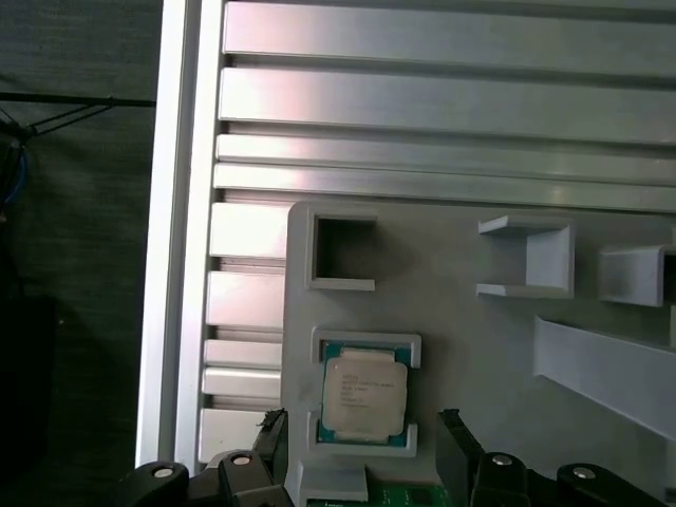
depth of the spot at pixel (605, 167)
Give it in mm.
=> Around 242 millimetres
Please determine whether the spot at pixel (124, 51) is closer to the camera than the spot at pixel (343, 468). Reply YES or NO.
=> NO
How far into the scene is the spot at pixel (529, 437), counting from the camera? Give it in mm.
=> Around 233 millimetres
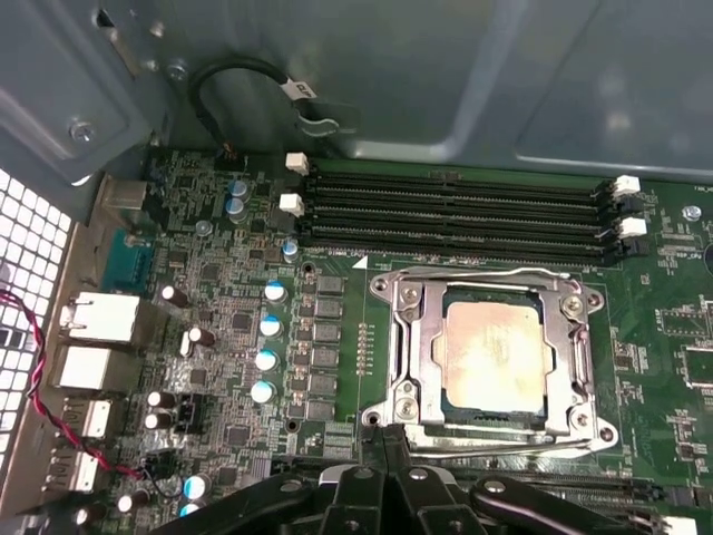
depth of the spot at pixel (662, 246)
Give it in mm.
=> Around 203 millimetres
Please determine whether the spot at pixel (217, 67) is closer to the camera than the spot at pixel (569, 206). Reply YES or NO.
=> YES
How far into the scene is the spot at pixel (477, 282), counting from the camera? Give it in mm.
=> Around 189 millimetres
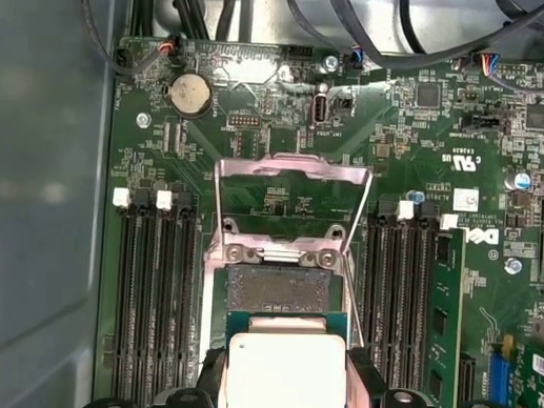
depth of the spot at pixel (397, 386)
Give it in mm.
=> Around 214 millimetres
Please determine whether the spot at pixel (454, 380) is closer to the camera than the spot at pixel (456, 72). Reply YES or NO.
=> YES
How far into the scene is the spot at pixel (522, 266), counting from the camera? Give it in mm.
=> Around 219 millimetres
